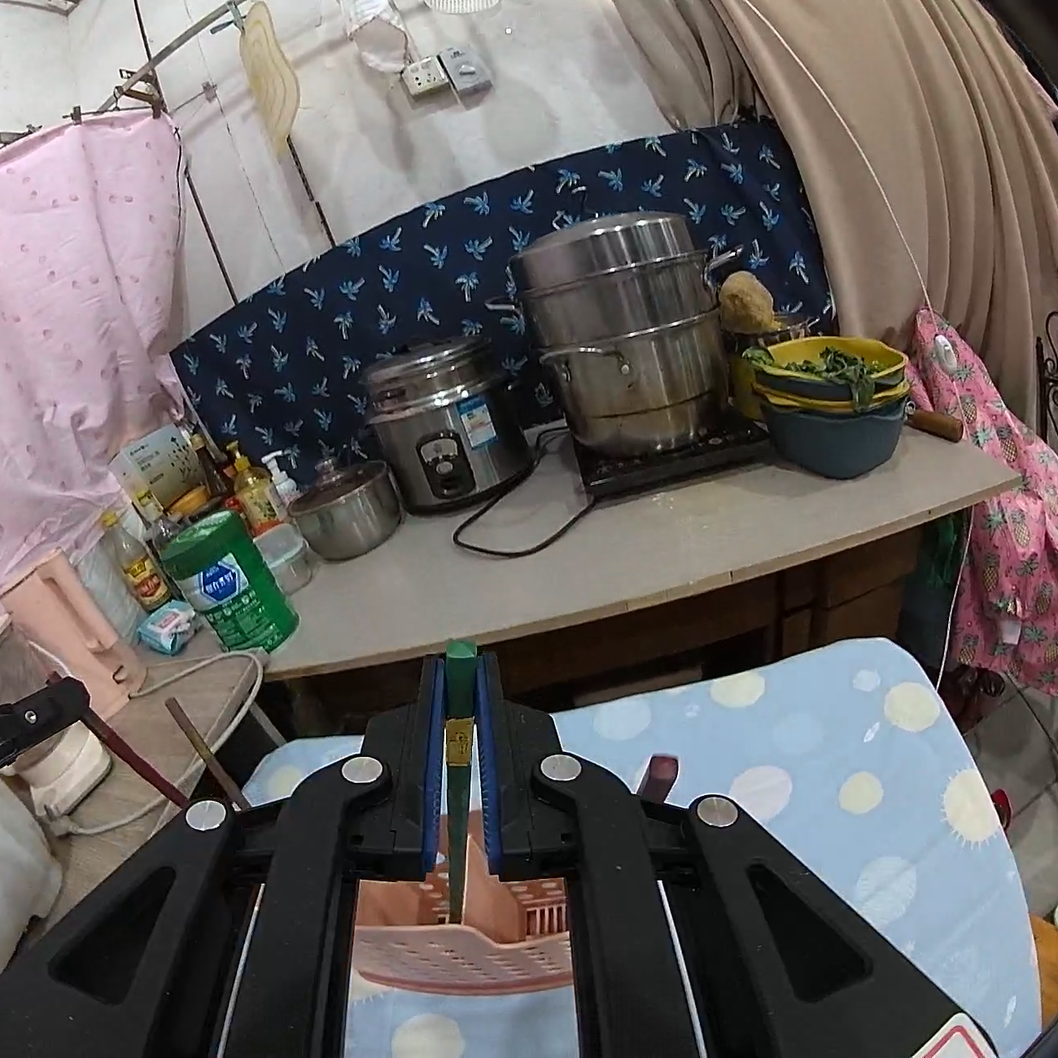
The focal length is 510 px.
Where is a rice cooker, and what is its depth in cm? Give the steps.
Location: (442, 417)
Edge pixels: (425, 345), (467, 505)
Size in the image = √((467 − 425)² + (505 − 345)²) = 165 px
True size ≈ 26.2 cm
Depth = focal length × true size ÷ size in the image = 510 × 26.2 ÷ 165 = 81.0 cm
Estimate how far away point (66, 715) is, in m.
0.156
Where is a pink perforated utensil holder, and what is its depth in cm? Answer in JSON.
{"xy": [483, 953], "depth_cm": 18.5}
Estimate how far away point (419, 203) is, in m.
0.905
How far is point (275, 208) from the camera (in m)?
0.923
